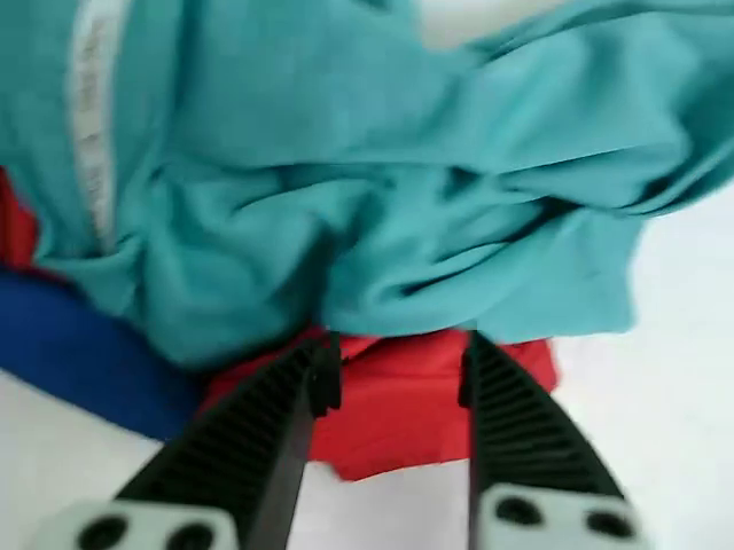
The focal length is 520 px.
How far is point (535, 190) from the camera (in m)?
0.187
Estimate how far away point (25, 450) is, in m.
0.267
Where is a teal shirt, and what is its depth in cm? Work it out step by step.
Position in the image: (401, 171)
Edge pixels: (14, 185), (723, 185)
Span in pixels = 723 - 14 = 709 px
Real span: about 25.1 cm
Depth = focal length * real span / span in pixels = 520 * 25.1 / 709 = 18.4 cm
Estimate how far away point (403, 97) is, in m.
0.169
